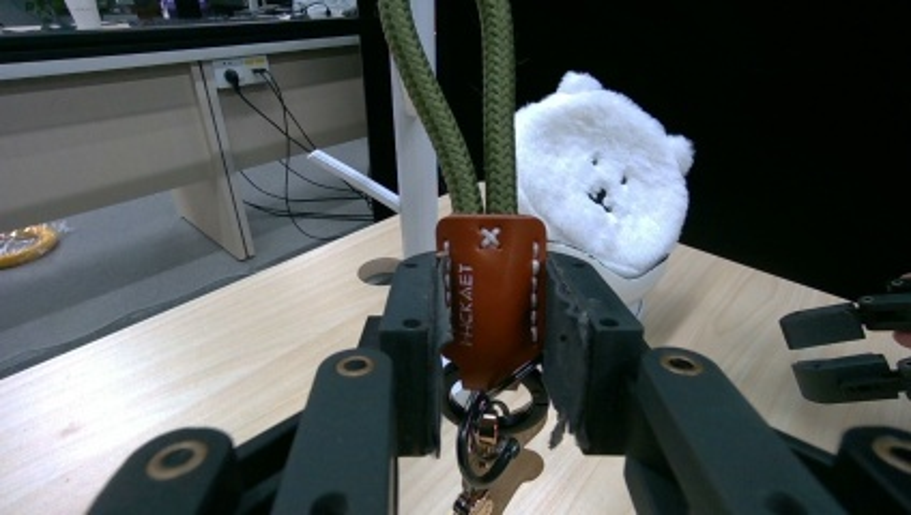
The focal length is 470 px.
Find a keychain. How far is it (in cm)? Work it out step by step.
Pixel: (488, 295)
Edges: (439, 255), (544, 240)
Span in the image = √((544 − 439)² + (255 − 240)²) = 106 px
Real span ≈ 2.3 cm
Distance from the camera = focal length × real span ÷ span in the image = 470 × 2.3 ÷ 106 = 10.2 cm
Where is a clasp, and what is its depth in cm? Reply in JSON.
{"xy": [486, 436], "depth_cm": 9.5}
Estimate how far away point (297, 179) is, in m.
2.249
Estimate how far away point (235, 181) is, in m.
1.536
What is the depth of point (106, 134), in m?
1.214
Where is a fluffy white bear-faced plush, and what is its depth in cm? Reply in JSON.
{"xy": [602, 183], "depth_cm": 32.0}
